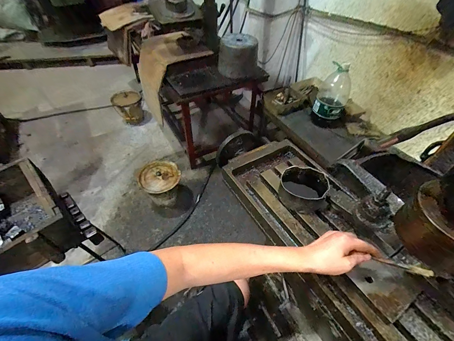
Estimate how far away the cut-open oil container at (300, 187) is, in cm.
57.2
